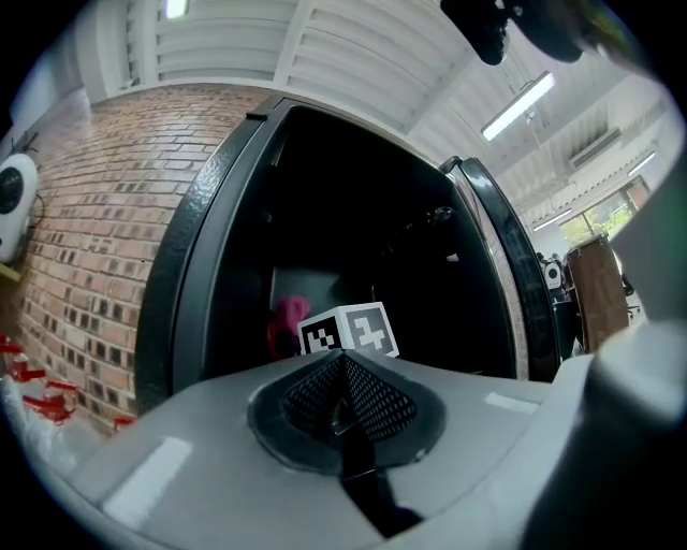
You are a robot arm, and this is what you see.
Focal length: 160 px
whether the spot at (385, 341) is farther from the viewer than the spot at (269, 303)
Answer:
no
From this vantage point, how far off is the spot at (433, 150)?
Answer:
1.739 meters
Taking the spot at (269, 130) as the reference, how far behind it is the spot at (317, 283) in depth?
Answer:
0.303 meters
